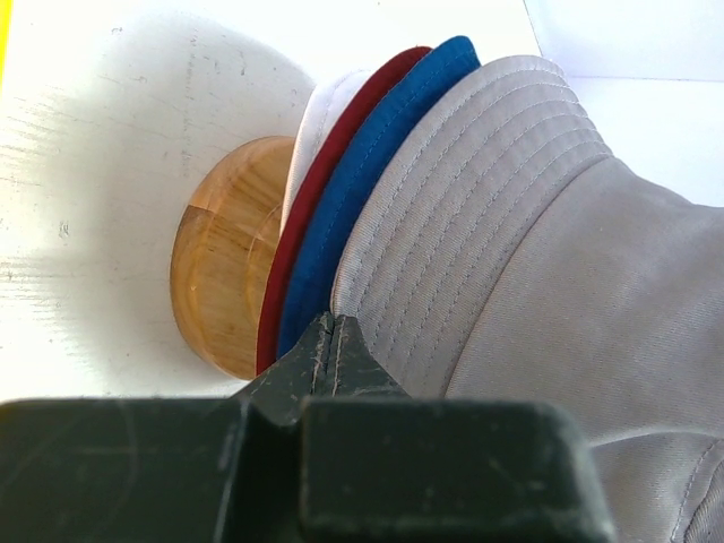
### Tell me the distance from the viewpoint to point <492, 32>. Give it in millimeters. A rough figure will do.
approx. 505 millimeters

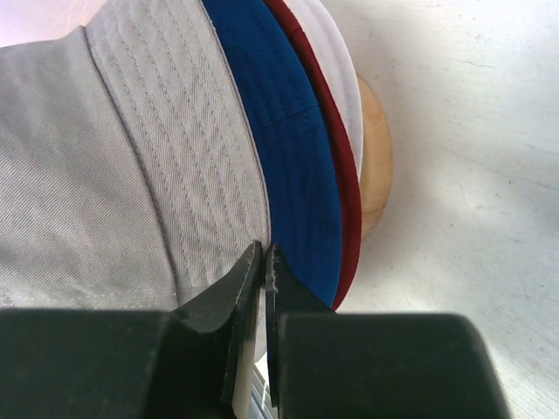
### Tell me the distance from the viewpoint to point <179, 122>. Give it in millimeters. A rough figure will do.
approx. 145 millimeters

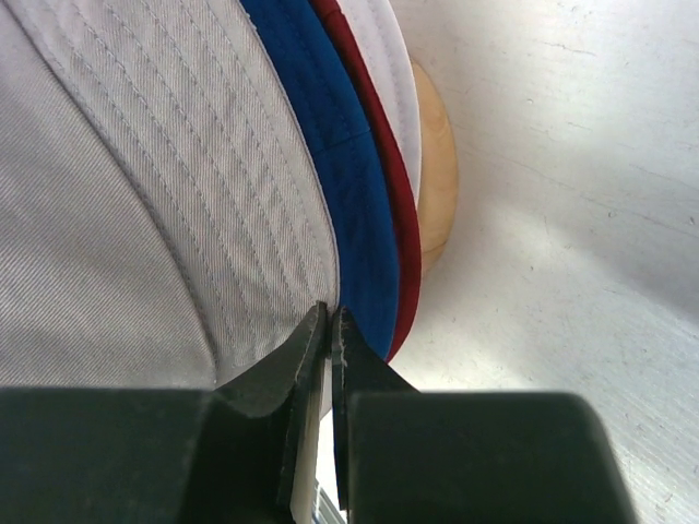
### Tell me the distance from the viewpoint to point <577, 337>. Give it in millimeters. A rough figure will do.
approx. 179 millimeters

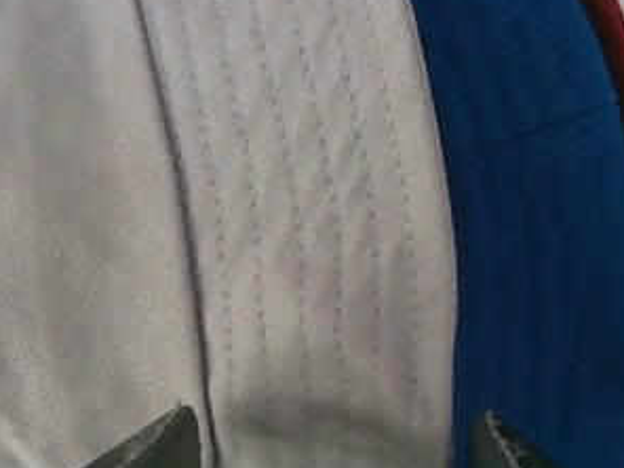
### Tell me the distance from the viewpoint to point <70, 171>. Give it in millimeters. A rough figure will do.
approx. 158 millimeters

